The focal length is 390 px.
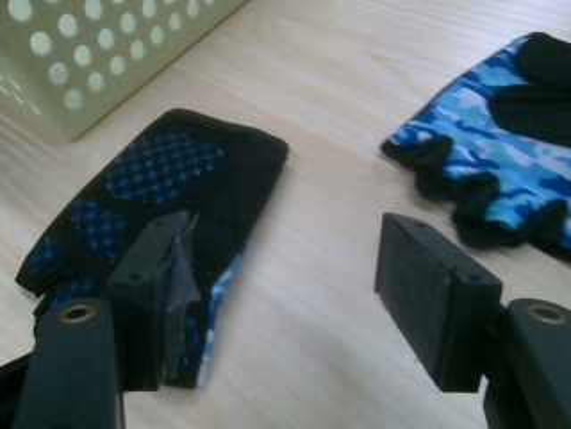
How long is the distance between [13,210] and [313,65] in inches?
6.90

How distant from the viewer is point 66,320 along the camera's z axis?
61 millimetres

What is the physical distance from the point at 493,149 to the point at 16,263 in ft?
0.698

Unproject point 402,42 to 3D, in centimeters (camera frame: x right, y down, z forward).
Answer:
(6.7, -10.1, 23.3)

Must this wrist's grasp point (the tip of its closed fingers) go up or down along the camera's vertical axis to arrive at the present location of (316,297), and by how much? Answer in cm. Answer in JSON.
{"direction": "down", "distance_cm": 2.5}

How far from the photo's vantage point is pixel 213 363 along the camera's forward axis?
13.7cm

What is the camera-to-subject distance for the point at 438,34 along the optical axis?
0.770 feet

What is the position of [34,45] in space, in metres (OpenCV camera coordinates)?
(-0.105, -0.071, 0.152)

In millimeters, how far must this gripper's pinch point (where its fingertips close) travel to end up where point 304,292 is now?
46

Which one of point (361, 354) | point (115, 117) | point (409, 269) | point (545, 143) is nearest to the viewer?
point (409, 269)

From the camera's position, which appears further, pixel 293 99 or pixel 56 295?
pixel 293 99

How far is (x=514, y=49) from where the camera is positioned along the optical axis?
20.3 centimetres

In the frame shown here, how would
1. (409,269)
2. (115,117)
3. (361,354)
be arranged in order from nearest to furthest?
1. (409,269)
2. (361,354)
3. (115,117)

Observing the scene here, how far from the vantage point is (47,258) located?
146mm

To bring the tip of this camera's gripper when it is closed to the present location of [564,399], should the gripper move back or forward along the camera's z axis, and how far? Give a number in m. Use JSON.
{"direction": "back", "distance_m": 0.060}

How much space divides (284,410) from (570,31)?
0.253 metres

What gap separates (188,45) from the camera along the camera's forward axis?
0.230m

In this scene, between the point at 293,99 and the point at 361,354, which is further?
the point at 293,99

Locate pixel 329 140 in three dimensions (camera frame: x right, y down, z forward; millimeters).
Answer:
(21, -36, 193)

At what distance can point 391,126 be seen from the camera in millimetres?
197

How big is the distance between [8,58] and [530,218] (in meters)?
0.217

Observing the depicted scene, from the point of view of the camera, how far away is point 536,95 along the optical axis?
0.630 ft

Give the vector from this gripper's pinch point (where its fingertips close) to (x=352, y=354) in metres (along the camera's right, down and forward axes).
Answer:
(0.025, 0.043, 0.026)

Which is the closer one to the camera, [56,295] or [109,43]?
[56,295]

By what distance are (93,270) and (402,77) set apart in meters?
0.182

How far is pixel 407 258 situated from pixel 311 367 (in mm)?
66

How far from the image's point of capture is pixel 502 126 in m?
0.180
